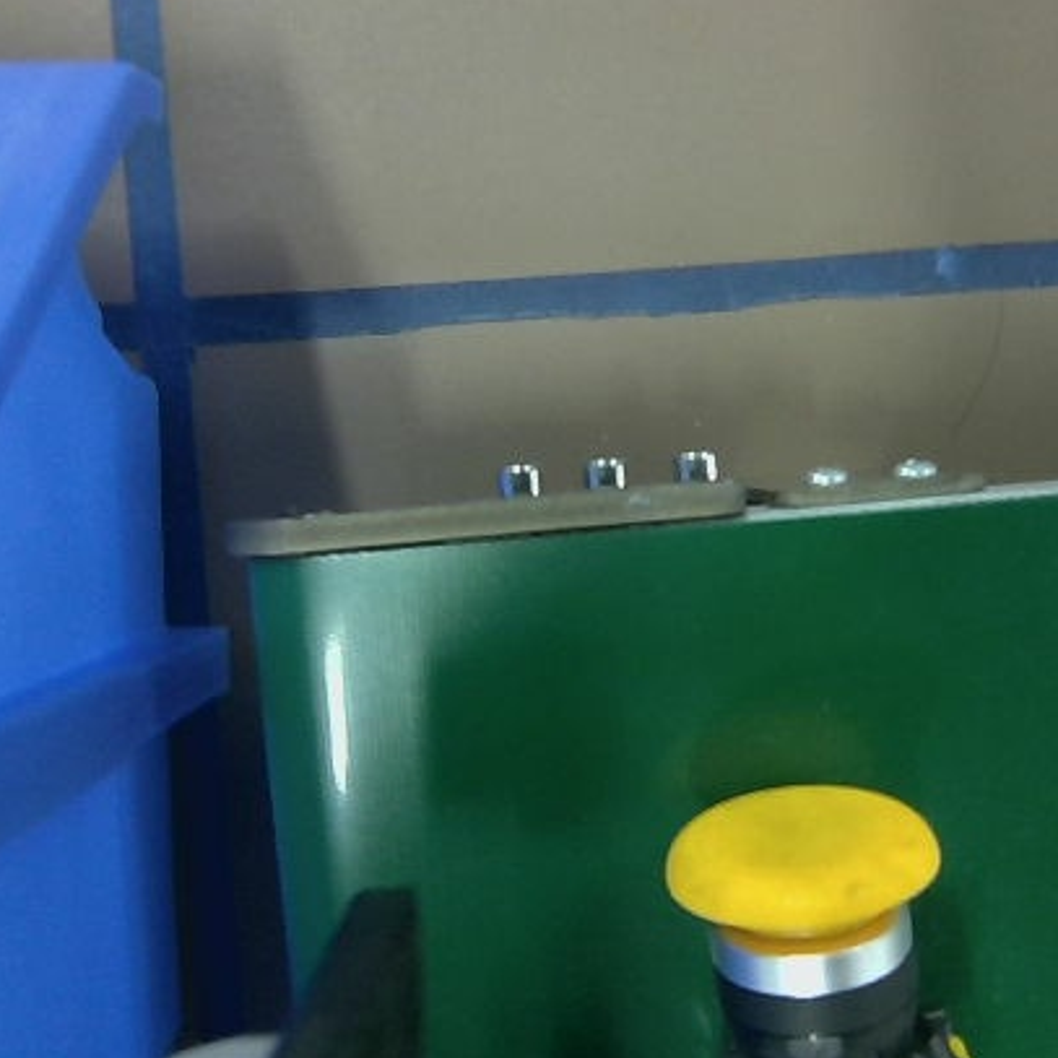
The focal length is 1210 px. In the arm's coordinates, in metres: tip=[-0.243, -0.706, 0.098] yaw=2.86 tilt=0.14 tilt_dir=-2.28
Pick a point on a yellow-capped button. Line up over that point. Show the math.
Yellow-capped button: at (809, 859)
Spot straight below the gripper: (737, 891)
Gap right in the image ~ 0.012 m
Gap up in the image ~ 0.003 m
Image right, in the arm's axes = (cos(yaw), sin(yaw)) = (cos(2.86), sin(2.86)) = (-0.961, 0.278)
Image up, in the arm's axes = (-sin(yaw), cos(yaw)) = (-0.278, -0.961)
Move = gap right * image right + gap up * image up = 0.012 * (-0.961, 0.278) + 0.003 * (-0.278, -0.961) = (-0.012, 0.000) m
Target = tip + move = (-0.243, -0.706) + (-0.012, 0.000) = (-0.255, -0.706) m
Distance to move = sqrt((-0.012)**2 + 0.000**2) = 0.012 m
Lined up already (within 0.02 m)? 0.012 < 0.02, so yes
